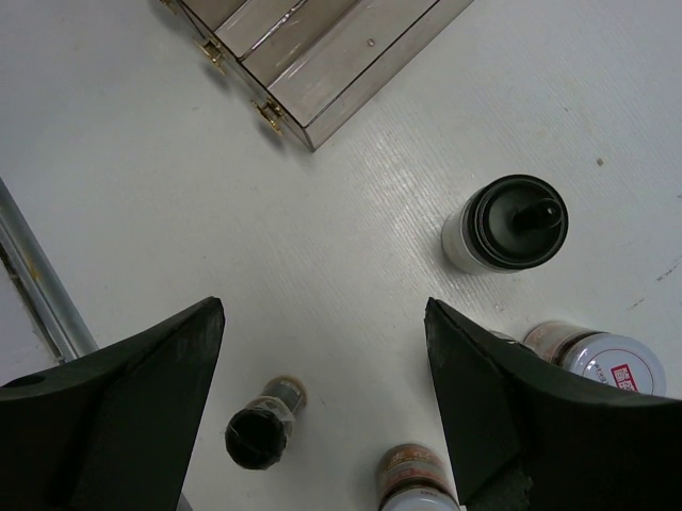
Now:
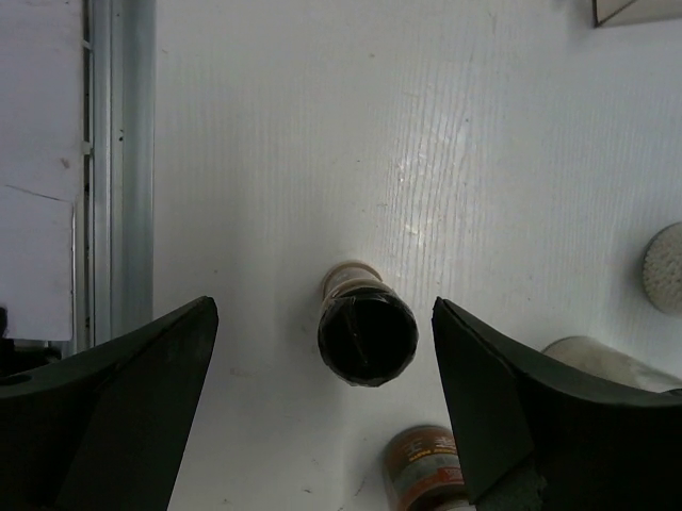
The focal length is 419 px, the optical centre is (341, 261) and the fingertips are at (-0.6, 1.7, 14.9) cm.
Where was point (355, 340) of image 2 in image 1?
[244, 443]
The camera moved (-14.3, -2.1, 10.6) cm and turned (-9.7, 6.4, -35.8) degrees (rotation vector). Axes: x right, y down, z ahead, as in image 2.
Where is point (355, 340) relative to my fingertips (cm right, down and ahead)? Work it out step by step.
Same point in image 1: (244, 443)
Lens distortion: small
Without the rotation = (244, 443) rotated by (9.7, -6.4, 35.8) degrees = (133, 271)
Shift in x = 133 - 355 = -222 px
Pixels from centre = 133 - 341 = -208 px
Depth = (focal length * move right - pixels from centre * move ahead) / shift = (419 * (-14.3) - (-208) * 10.6) / (-222) = (-5991.7 - (-2204.8)) / (-222) = -3786.9 / (-222) = 17.1 cm
Right of the camera = (x - centre x) * depth / focal length = (355 - 341) * 17.1 / 419 = 0.6 cm
Down from the camera = (y - centre y) * depth / focal length = (340 - 261) * 17.1 / 419 = 3.2 cm
Offset = (right, down, depth) - fingertips = (0.6, 3.2, 17.1) - (-0.6, 1.7, 14.9) = (1.2, 1.5, 2.2) cm
Between the fingers? no
